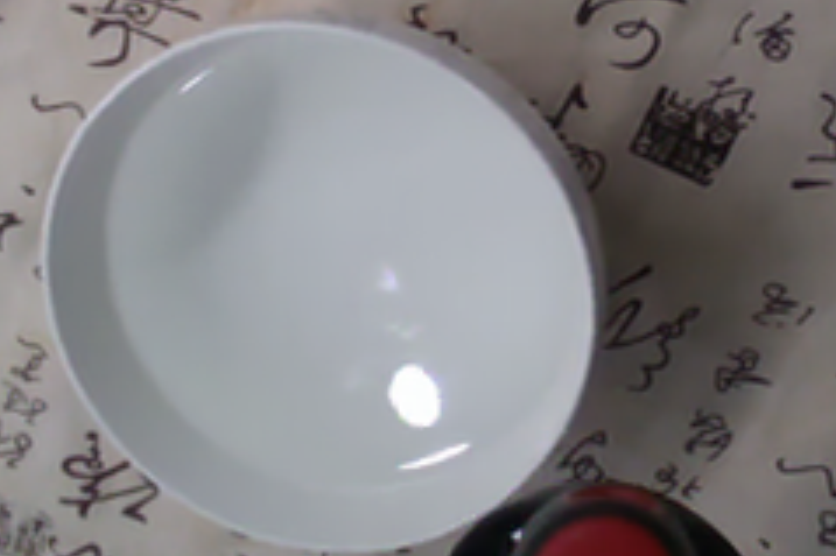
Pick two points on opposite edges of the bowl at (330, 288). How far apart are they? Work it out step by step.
Actual size: about 17.8 cm
Opposite edges: (321, 22), (321, 550)
Apparent size = 550 - 22 = 528 px
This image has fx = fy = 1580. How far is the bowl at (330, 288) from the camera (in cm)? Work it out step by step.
Depth = focal length * actual size / apparent size = 1580 * 17.8 / 528 = 53.3 cm
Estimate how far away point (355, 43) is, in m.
0.524
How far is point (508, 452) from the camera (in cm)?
52.5
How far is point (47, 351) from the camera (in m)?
0.618
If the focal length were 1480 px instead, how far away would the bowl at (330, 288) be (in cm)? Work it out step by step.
Depth = focal length * actual size / apparent size = 1480 * 17.8 / 528 = 49.9 cm
